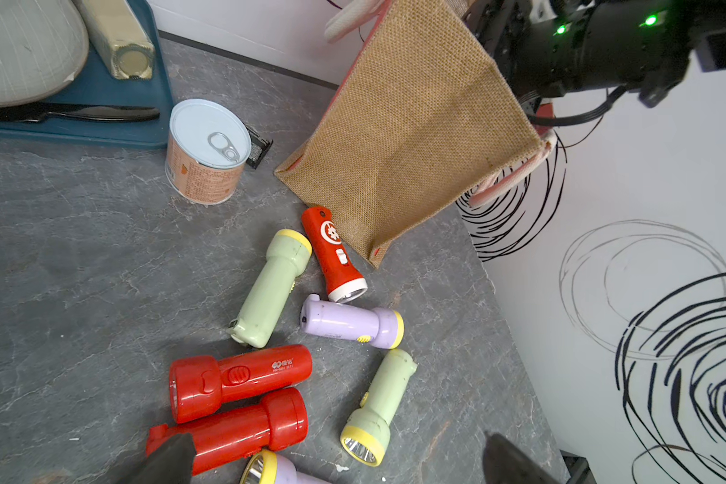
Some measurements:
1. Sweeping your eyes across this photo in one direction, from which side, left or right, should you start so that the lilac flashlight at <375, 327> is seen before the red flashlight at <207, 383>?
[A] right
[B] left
[A]
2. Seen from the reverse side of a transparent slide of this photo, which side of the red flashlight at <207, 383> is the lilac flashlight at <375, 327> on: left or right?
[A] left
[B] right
[A]
